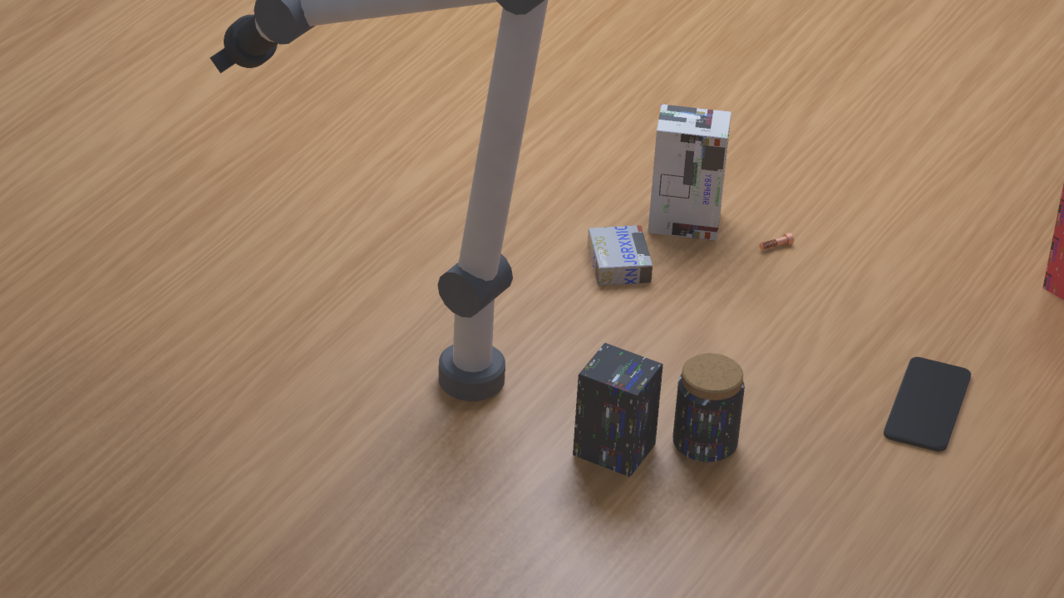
Prompt: I'm wondering how far the phone at <927, 404> is from the box at <619, 255>. Round it.
Response: Approximately 0.4 metres

Prompt: Estimate how far from the lens pixel <601, 367> is. Round it.
Response: Approximately 3.2 metres

Prompt: What is the depth value of the phone at <927, 404>? Round it.
Response: Approximately 3.4 metres

Prompt: i need the depth for the box at <619, 255>
Round it.
Response: Approximately 3.6 metres

Prompt: Give me the range from the camera to pixel <68, 134>. Round it.
Response: Approximately 3.8 metres

Prompt: camera distance: pixel <647, 420> less than pixel <913, 165>? True or false?
Response: True

